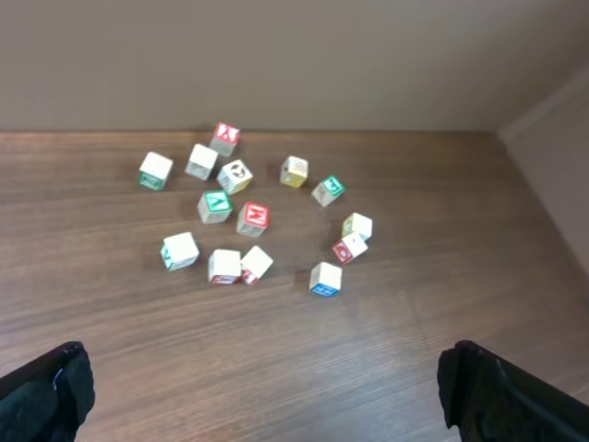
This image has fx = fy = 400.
Which sits further from the lens, the point at (565, 138) or the point at (276, 258)? Reply in plain English.
=> Between the point at (276, 258) and the point at (565, 138), the greater distance from the camera belongs to the point at (565, 138).
How far from the camera would you say the point at (73, 133) is? Round it. Reply in plain English.
=> In camera coordinates, the point at (73, 133) has a depth of 47 centimeters.
Estimate the real-world distance between the point at (73, 133) and the point at (212, 316). Round it. Reply in plain English.
=> The actual distance between the point at (73, 133) and the point at (212, 316) is close to 28 centimeters.
What distance is the point at (212, 316) from the camera at? Round it. Reply in plain English.
=> From the viewpoint of this photo, the point at (212, 316) is 44 centimeters away.
Which has more distance from the camera: the point at (309, 213) or the point at (264, 341)? Reply in plain English.
=> Out of the point at (264, 341) and the point at (309, 213), the one further from the camera is the point at (309, 213).
Is the point at (193, 307) more distant from the camera than 81 centimeters? (Y/N)
=> N
